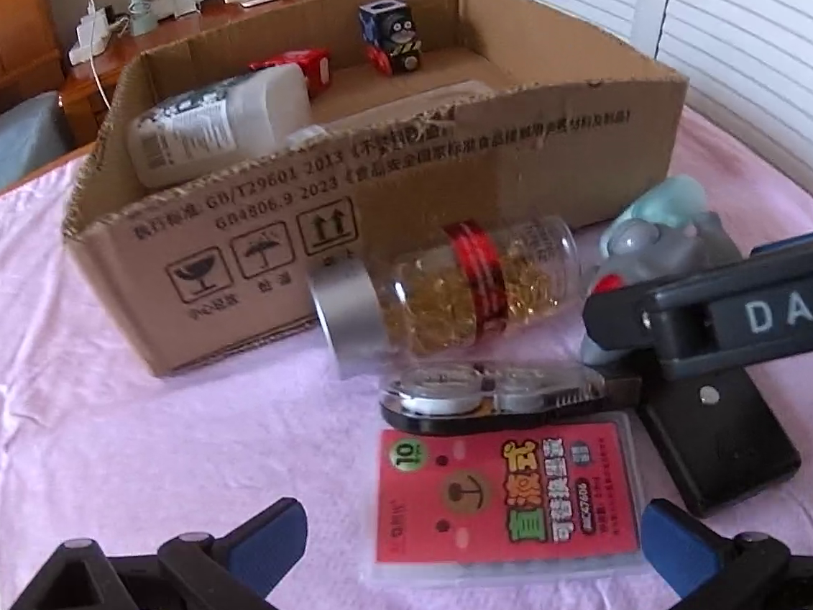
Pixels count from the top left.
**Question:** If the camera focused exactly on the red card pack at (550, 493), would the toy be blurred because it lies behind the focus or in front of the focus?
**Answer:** Behind the focus

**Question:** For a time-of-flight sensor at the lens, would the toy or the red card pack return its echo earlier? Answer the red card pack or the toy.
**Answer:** The red card pack

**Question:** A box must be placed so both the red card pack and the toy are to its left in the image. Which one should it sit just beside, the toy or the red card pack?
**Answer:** The red card pack

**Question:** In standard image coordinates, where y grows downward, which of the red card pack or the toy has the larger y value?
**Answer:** The red card pack

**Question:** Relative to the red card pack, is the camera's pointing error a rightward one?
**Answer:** No

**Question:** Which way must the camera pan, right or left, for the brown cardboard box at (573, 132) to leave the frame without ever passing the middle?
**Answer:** Left

